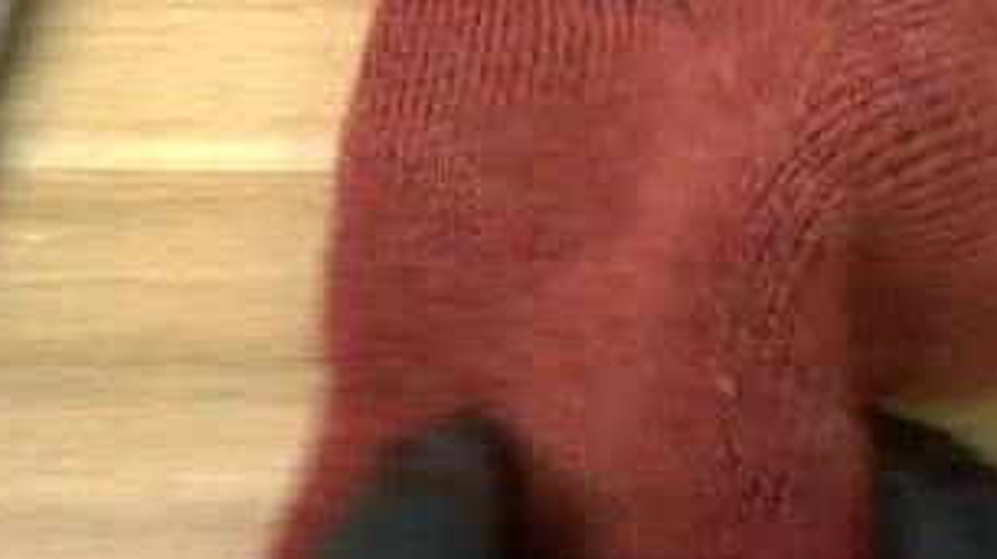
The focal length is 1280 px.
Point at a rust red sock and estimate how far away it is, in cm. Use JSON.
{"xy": [753, 132], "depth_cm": 9.1}
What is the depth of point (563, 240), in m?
0.102
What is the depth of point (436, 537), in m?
0.075
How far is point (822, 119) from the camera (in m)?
0.089
